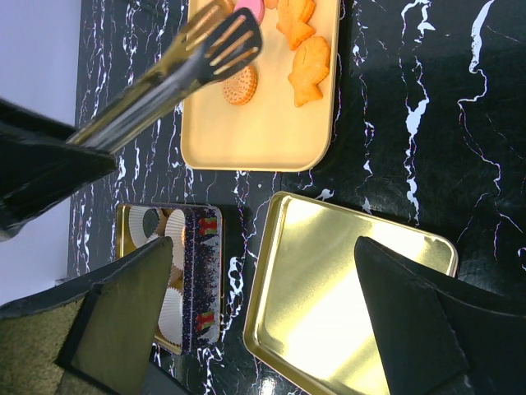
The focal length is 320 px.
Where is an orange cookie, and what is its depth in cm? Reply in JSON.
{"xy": [311, 62], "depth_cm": 29.3}
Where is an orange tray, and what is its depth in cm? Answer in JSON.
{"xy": [265, 135], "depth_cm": 34.7}
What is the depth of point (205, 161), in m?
0.41
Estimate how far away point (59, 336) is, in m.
0.07
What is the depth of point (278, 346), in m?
0.34
